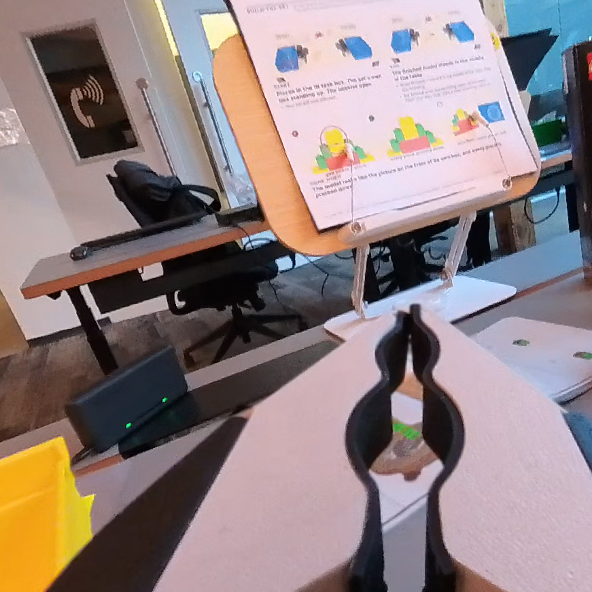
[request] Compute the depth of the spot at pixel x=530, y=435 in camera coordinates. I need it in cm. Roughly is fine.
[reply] 8 cm
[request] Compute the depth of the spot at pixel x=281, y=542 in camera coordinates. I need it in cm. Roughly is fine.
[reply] 7 cm
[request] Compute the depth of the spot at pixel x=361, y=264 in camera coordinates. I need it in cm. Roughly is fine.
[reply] 64 cm
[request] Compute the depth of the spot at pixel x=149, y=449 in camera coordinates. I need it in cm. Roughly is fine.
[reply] 56 cm
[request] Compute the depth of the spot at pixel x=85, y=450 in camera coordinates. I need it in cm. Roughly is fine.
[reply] 56 cm
